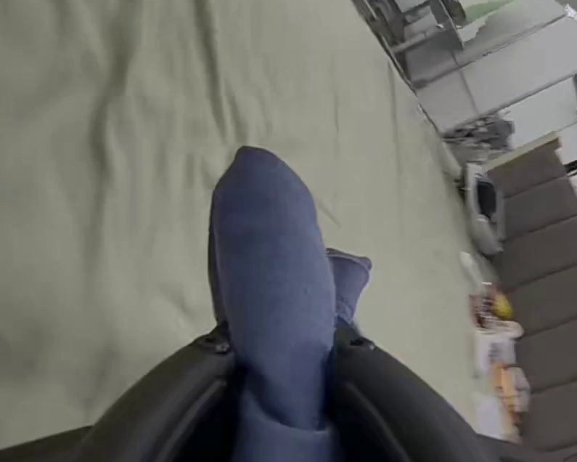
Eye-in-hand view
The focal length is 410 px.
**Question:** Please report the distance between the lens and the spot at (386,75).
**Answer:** 943 mm

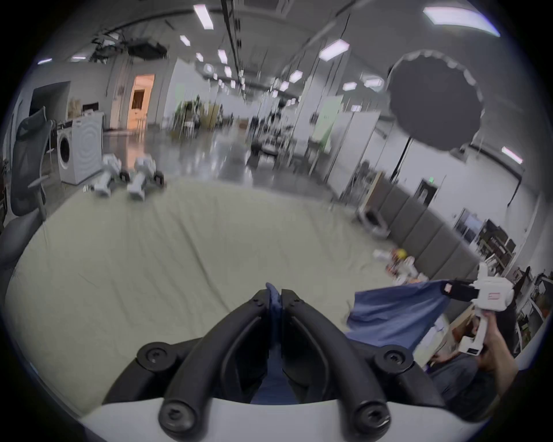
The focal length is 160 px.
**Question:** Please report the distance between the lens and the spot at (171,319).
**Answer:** 271 mm

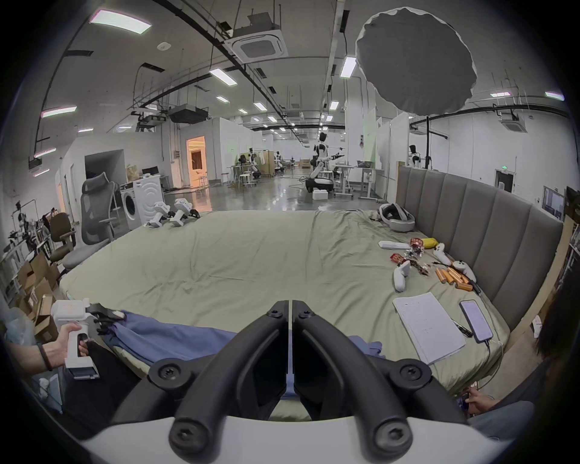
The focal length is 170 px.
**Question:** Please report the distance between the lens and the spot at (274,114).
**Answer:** 6406 mm

